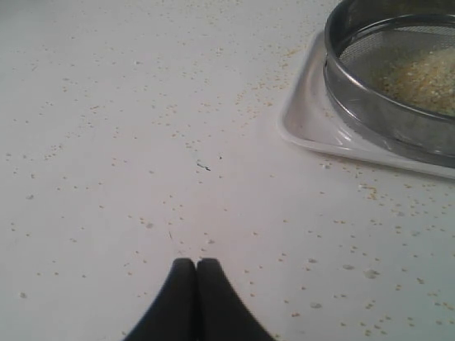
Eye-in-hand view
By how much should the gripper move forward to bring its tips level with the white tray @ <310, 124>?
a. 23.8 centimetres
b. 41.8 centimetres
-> a
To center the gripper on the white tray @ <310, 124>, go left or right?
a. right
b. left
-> a
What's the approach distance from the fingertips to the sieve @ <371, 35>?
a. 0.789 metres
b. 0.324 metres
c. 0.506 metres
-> b
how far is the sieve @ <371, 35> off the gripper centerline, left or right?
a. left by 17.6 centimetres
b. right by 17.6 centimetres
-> b
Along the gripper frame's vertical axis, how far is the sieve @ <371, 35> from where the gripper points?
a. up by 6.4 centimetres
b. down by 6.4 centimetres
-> a
